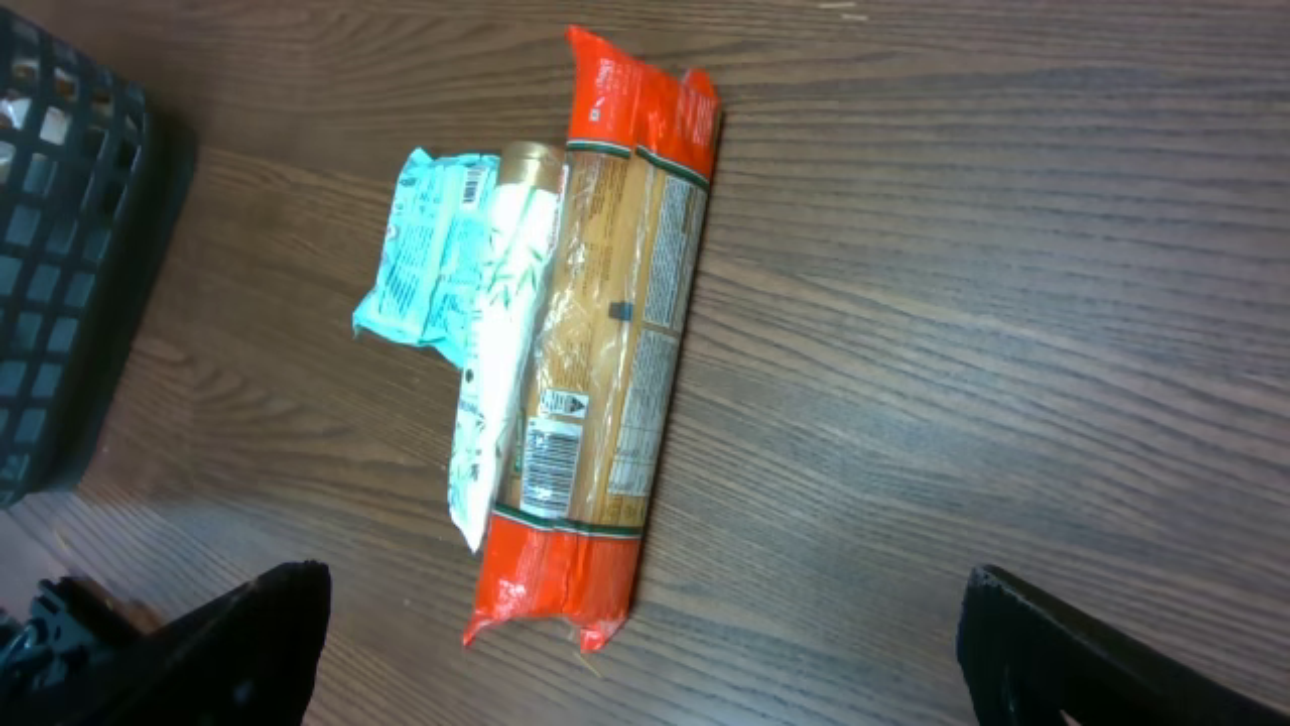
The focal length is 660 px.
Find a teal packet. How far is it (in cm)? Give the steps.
Location: (414, 309)
Edge pixels: (407, 344), (448, 157)
Size in the image = √((448 − 407)² + (344 − 157)²) = 191 px
Real size ≈ 12.0 cm
Distance = focal length × real size ÷ size in the image = 660 × 12.0 ÷ 191 = 41.5 cm
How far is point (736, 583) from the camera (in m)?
0.32
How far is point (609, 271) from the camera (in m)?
0.32
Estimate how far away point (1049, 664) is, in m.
0.07
